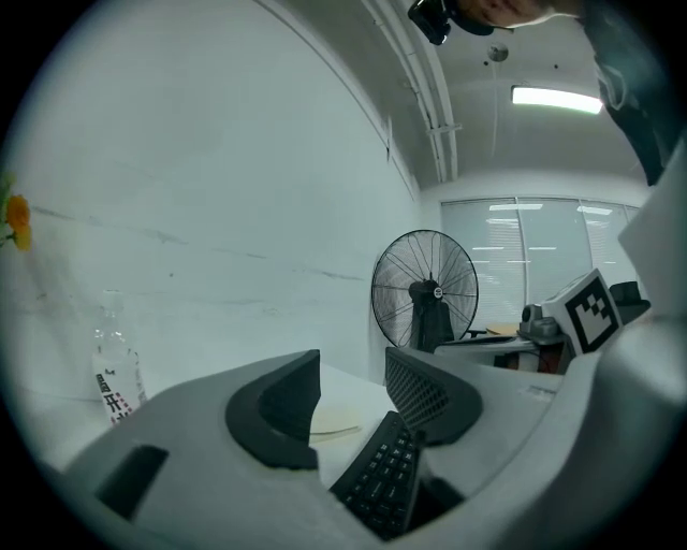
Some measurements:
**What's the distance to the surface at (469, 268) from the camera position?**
I'd say 91.6 cm.

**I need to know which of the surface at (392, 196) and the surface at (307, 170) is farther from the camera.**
The surface at (392, 196) is farther.

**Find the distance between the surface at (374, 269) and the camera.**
87.0 cm or so.

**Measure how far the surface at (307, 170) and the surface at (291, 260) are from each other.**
Roughly 30.4 cm.

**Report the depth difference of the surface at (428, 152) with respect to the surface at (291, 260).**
It's 165.6 cm farther away.

